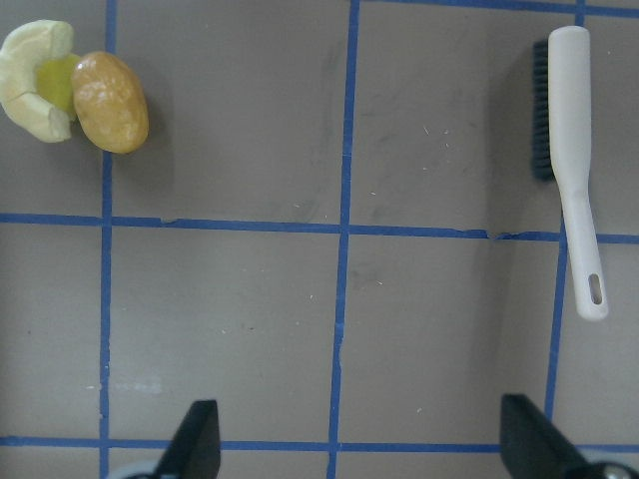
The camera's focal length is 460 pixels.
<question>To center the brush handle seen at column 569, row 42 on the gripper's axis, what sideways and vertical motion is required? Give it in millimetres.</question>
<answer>To line the gripper up with the brush handle seen at column 569, row 42 in its own frame, it should move 215 mm right and 213 mm up.</answer>
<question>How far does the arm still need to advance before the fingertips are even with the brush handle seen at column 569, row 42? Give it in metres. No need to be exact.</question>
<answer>For the fingertips to be even with the brush handle seen at column 569, row 42, the arm must advance 0.29 m.</answer>
